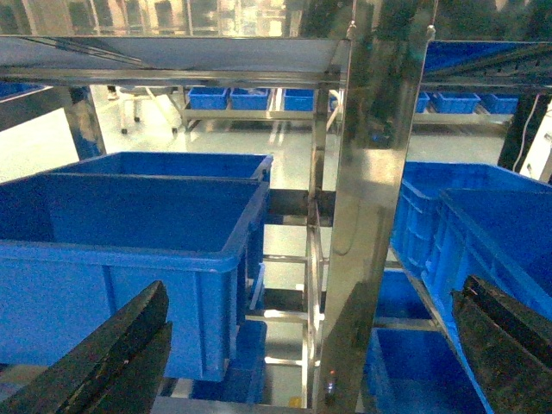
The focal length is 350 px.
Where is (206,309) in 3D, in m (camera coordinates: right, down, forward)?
(-0.084, 0.103, 0.379)

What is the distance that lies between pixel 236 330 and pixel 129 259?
18.9cm

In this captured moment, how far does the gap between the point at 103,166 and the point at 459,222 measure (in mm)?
869

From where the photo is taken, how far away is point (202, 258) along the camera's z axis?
0.339m

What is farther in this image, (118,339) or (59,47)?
(59,47)

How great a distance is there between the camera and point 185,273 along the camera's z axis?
355 mm

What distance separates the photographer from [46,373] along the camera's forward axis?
0.066 m

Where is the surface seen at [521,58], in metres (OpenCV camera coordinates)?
(0.229, -0.151, 0.334)

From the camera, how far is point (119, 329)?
0.251ft

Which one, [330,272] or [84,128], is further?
[84,128]

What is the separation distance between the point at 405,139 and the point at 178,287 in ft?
0.892

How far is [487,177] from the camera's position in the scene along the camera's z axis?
0.981 meters

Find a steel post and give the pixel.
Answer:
[371,191]

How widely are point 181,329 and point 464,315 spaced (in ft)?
1.126

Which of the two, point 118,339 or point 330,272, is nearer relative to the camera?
point 118,339

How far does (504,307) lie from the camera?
0.274 ft

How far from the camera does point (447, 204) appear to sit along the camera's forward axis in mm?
522

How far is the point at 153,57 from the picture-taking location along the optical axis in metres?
0.320
